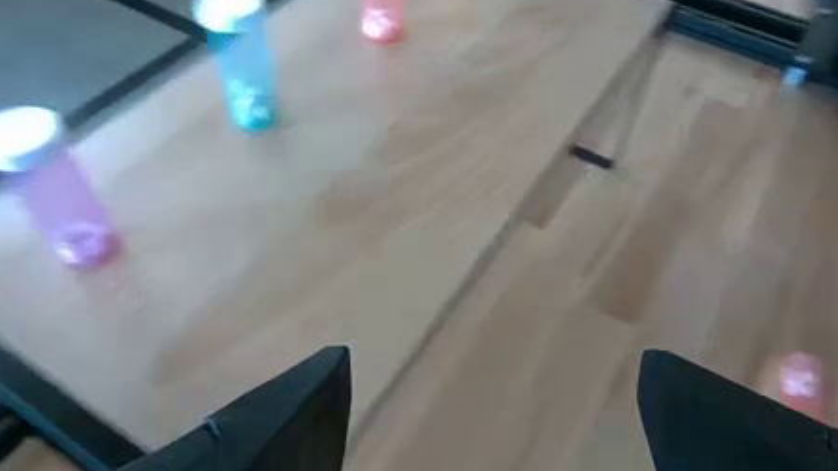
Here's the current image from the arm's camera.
1. Quick check: fingertips to the pink bottle located at (x=19, y=136), along the approach axis, how far? [m] Just the number.
0.107
2. Sideways and up-down adjustment to point the claw at the pink bottle located at (x=19, y=136)? [m] Just the number. Use signs: + is right and down.
-0.155, -0.029
